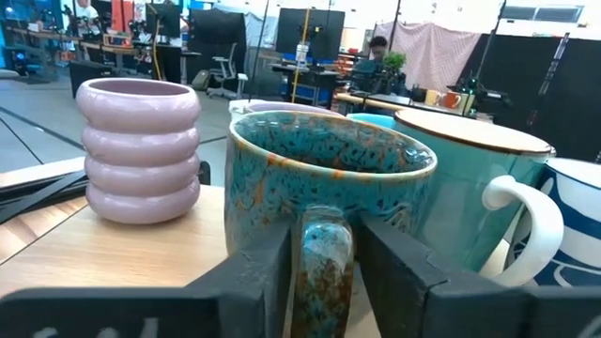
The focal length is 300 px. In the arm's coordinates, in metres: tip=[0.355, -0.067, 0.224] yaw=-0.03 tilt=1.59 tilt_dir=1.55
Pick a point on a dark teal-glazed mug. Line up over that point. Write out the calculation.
Dark teal-glazed mug: at (285, 170)
Where the gripper would land: (327, 222)
Error right in the picture ≈ -0.017 m
Error up in the picture ≈ -0.002 m
Picture right, in the arm's axes = (cos(yaw), sin(yaw)) = (cos(-0.03), sin(-0.03)) = (1.000, -0.030)
Picture up, in the arm's axes = (-sin(yaw), cos(yaw)) = (0.030, 1.000)
Move = error right × picture right + error up × picture up = -0.017 × (1.000, -0.030) + (-0.002) × (0.030, 1.000) = (-0.017, -0.001) m
Target = tip + move = (0.355, -0.067) + (-0.017, -0.001) = (0.338, -0.068) m
Distance to move = √((-0.017)² + (-0.001)²) = 0.017 m
Already lined up (within 0.02 m)? 0.017 < 0.02, so yes
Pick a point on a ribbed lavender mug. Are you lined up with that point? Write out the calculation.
Ribbed lavender mug: at (141, 137)
Where the gripper would land: (327, 222)
Error right in the picture ≈ -0.127 m
Error up in the picture ≈ 0.121 m
Picture right, in the arm's axes = (cos(yaw), sin(yaw)) = (cos(-0.03), sin(-0.03)) = (1.000, -0.030)
Picture up, in the arm's axes = (-sin(yaw), cos(yaw)) = (0.030, 1.000)
Move = error right × picture right + error up × picture up = -0.127 × (1.000, -0.030) + 0.121 × (0.030, 1.000) = (-0.123, 0.125) m
Target = tip + move = (0.355, -0.067) + (-0.123, 0.125) = (0.232, 0.058) m
Distance to move = √((-0.123)² + 0.125²) = 0.175 m
Lined up (within 0.02 m)? 0.175 ≥ 0.02, so no
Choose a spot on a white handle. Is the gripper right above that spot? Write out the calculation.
White handle: at (503, 191)
Where the gripper would land: (327, 222)
Error right in the picture ≈ 0.101 m
Error up in the picture ≈ 0.055 m
Picture right, in the arm's axes = (cos(yaw), sin(yaw)) = (cos(-0.03), sin(-0.03)) = (1.000, -0.030)
Picture up, in the arm's axes = (-sin(yaw), cos(yaw)) = (0.030, 1.000)
Move = error right × picture right + error up × picture up = 0.101 × (1.000, -0.030) + 0.055 × (0.030, 1.000) = (0.103, 0.052) m
Target = tip + move = (0.355, -0.067) + (0.103, 0.052) = (0.458, -0.015) m
Distance to move = √(0.103² + 0.052²) = 0.115 m
Lined up (within 0.02 m)? 0.115 ≥ 0.02, so no
